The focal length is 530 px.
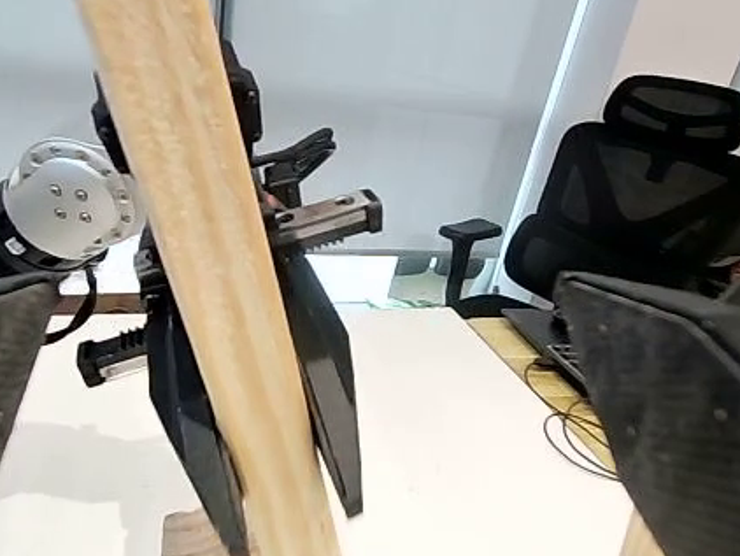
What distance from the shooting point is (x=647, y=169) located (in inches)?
60.62

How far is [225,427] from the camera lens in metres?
0.122

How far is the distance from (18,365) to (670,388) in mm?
89

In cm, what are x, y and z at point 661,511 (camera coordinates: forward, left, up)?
(7.4, -3.6, -2.9)

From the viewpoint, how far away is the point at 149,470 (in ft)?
1.535

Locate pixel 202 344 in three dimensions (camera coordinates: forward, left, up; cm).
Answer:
(11.3, 3.6, -1.5)

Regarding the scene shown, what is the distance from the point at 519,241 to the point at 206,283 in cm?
161.2

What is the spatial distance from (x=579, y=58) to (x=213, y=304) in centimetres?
187.7

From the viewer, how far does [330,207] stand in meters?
0.188

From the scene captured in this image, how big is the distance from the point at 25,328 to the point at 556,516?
54.9cm

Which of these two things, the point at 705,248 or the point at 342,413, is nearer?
the point at 342,413

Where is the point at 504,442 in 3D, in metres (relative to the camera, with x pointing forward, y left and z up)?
(0.607, -0.142, -0.177)

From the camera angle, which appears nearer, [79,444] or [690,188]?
[79,444]

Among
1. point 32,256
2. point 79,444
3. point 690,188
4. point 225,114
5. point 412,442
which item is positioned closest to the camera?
point 225,114

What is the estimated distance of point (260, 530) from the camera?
14.0 centimetres

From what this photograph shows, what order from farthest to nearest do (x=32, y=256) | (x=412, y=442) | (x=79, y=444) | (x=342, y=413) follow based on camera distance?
1. (x=412, y=442)
2. (x=79, y=444)
3. (x=32, y=256)
4. (x=342, y=413)

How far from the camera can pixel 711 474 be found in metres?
0.065

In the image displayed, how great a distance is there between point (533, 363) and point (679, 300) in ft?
2.381

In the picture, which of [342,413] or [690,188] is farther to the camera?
[690,188]

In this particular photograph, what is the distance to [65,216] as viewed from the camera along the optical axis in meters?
0.241

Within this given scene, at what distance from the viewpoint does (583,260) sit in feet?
5.155

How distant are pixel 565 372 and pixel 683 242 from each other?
98.1cm

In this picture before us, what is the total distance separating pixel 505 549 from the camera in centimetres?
48.5
